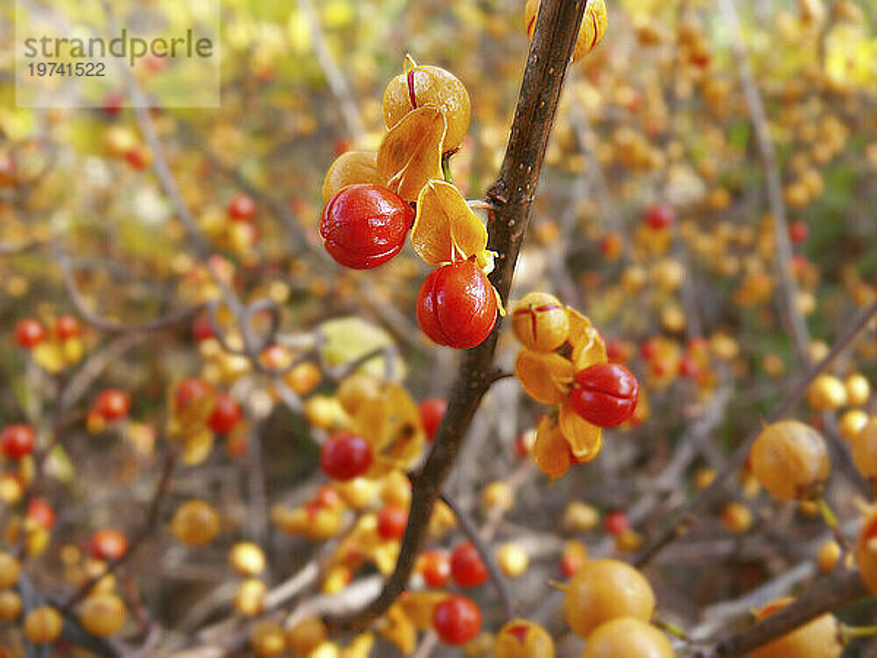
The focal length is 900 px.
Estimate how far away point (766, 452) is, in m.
0.115
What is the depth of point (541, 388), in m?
0.096
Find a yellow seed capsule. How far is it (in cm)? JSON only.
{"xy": [431, 95], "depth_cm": 8.3}
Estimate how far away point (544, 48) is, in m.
0.077
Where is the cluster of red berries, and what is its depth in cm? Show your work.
Location: (396, 198)
Edge pixels: (390, 81), (440, 344)
Span in pixels = √((440 - 390)² + (344 - 81)²) = 268 px
True span ≈ 2.4 cm
Distance from the camera = focal length · true span / span in pixels = 900 · 2.4 / 268 = 8.1 cm
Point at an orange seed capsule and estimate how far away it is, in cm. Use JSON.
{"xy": [540, 322], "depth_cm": 9.1}
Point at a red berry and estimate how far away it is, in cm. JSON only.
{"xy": [366, 225], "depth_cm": 8.0}
